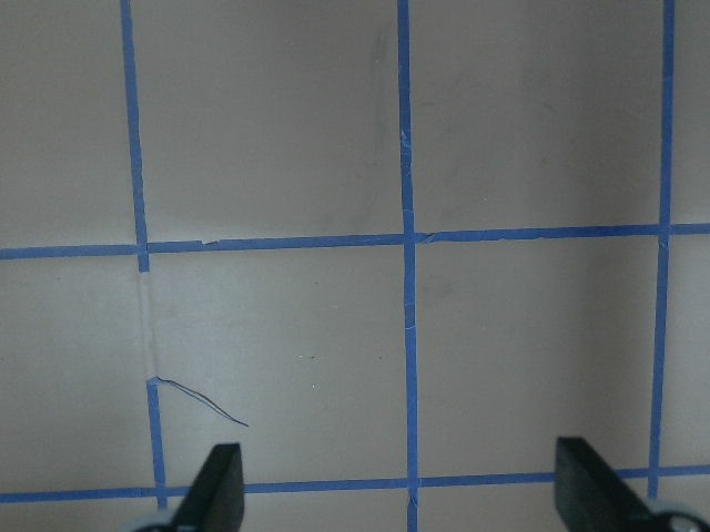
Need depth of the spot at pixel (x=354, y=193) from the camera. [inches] Approx. 18.6 in.
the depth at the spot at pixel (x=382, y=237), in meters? Approx. 0.476 m.
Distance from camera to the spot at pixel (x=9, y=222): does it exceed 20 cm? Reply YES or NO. YES.
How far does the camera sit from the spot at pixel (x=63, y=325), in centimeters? Approx. 48.3 cm.
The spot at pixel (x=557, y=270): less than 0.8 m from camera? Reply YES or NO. YES.
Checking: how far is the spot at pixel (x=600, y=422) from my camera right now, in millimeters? Approx. 500 mm.
